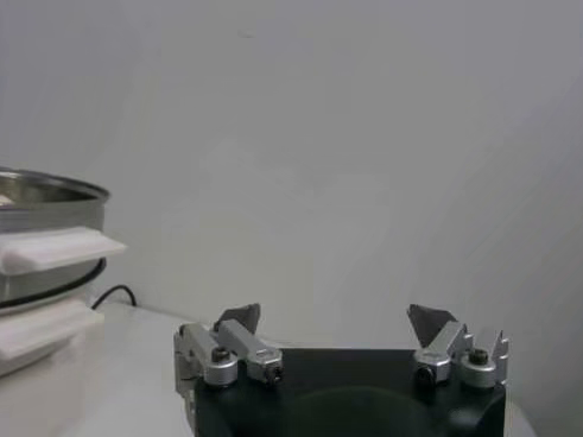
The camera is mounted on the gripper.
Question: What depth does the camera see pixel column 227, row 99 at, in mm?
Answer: Depth: 621 mm.

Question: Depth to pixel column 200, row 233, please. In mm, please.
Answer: The camera is 644 mm from pixel column 200, row 233.

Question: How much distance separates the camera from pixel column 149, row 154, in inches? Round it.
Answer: Its depth is about 26 in.

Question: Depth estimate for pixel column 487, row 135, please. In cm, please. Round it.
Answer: Somewhere near 52 cm.

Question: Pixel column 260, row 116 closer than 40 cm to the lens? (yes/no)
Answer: no

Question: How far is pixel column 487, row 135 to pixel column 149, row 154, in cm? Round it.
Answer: Looks like 53 cm.

